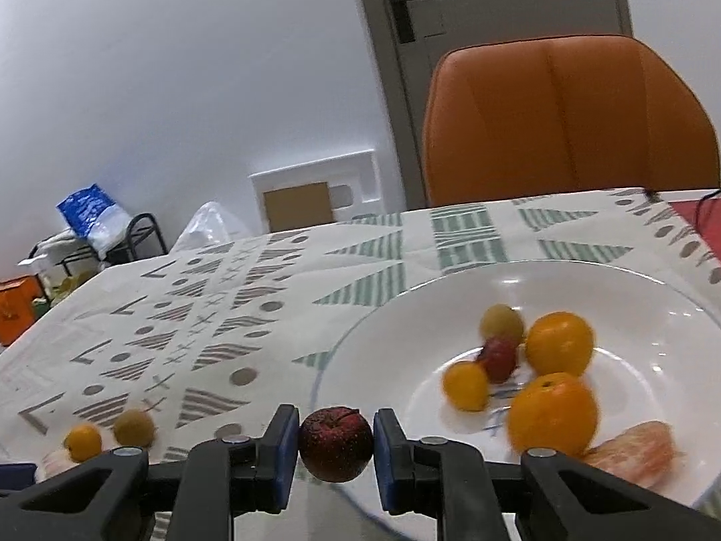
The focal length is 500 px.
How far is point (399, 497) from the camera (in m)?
0.092
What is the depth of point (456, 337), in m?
0.287
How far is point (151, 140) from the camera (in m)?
1.764
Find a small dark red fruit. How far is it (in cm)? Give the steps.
Pixel: (334, 437)
Endpoints: (335, 407), (335, 482)
Size in the image = 482 - 407 = 75 px
Real size ~ 1.9 cm
Distance = focal length * real size / size in the image = 500 * 1.9 / 75 = 12.7 cm
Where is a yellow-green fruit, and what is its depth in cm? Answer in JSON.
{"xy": [133, 428], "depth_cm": 27.9}
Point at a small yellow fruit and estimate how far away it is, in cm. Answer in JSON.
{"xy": [85, 440], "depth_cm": 27.6}
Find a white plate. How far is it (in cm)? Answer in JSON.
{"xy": [665, 362], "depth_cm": 21.1}
